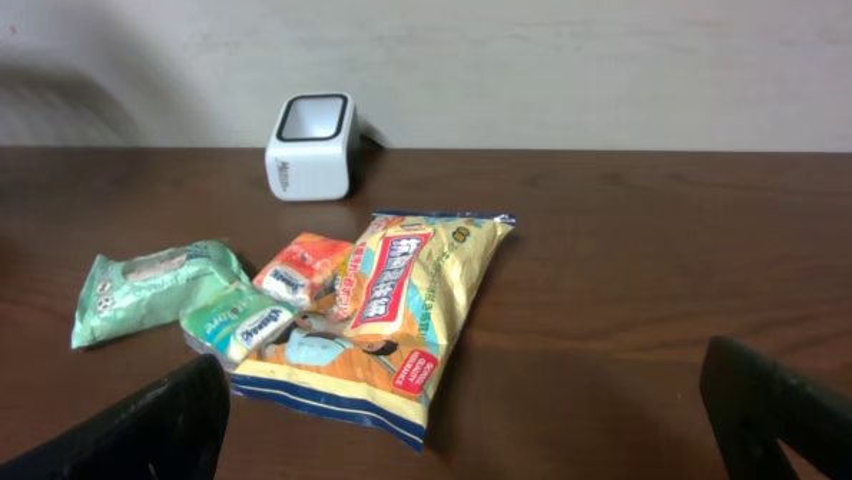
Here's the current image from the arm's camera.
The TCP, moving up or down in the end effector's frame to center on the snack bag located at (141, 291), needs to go 11 cm down.
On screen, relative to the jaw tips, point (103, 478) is lower.
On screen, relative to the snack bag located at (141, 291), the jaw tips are lower.
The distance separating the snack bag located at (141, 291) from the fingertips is 33 cm.
